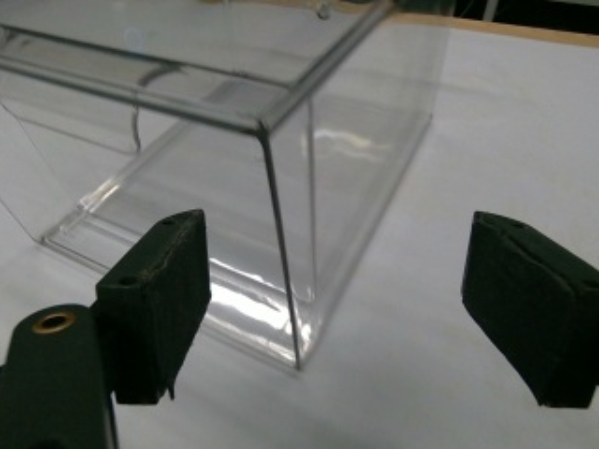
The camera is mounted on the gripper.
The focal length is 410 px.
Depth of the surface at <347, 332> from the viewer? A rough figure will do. 168 millimetres
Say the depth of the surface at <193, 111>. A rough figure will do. 82 millimetres
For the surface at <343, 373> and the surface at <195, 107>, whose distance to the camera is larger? the surface at <343, 373>
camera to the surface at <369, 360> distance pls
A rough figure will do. 159 millimetres
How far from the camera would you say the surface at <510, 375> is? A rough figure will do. 152 millimetres
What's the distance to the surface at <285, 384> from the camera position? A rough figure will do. 155 millimetres
